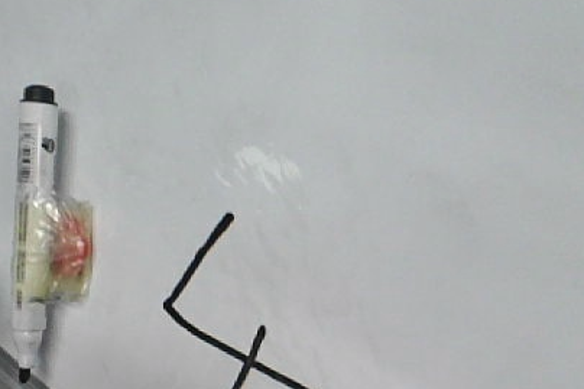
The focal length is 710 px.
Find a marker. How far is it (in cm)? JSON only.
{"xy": [36, 109], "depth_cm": 30.2}
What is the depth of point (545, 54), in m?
0.210
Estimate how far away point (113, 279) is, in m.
0.311
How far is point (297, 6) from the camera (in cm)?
25.7
